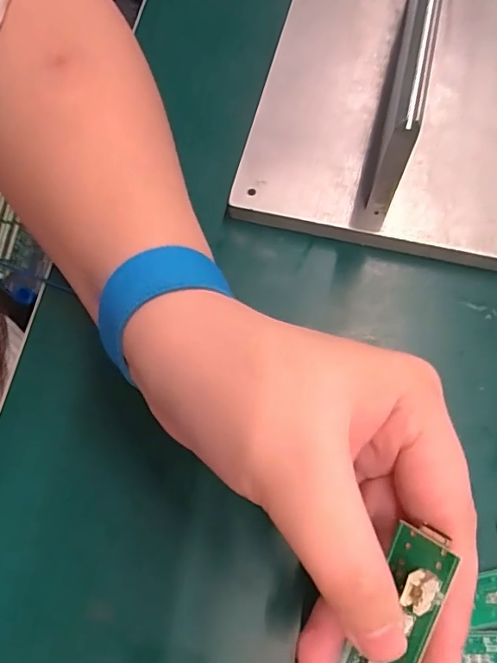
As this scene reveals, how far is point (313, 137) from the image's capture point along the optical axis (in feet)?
0.873

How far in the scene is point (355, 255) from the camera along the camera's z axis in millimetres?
252

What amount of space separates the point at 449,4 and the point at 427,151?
10.6 cm

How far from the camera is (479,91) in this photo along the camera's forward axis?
0.917 feet

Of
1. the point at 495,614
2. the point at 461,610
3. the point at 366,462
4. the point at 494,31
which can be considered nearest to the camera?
the point at 461,610

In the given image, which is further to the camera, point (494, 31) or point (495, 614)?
point (494, 31)

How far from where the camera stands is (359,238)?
0.812 ft

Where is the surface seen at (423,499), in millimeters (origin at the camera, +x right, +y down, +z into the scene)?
(46, 45, 133)

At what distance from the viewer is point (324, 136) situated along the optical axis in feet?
0.867

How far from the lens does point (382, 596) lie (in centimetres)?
12.1

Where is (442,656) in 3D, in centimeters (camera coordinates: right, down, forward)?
(4.9, 8.2, 12.4)

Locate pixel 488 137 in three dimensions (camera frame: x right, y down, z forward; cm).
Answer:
(11.8, -9.4, 26.2)

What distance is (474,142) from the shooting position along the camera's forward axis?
0.262 m

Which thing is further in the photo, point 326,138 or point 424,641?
point 326,138

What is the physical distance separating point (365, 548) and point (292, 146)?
0.676 feet

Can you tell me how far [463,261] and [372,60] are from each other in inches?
4.83

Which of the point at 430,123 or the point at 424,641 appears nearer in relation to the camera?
the point at 424,641

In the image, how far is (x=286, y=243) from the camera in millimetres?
253

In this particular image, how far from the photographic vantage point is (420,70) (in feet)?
0.662

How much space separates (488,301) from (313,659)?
6.70 inches

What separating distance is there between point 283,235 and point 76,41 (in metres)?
0.123

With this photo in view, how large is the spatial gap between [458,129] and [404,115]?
87mm

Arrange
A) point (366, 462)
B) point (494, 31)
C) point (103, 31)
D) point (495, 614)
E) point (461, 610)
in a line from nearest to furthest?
point (461, 610), point (366, 462), point (495, 614), point (103, 31), point (494, 31)
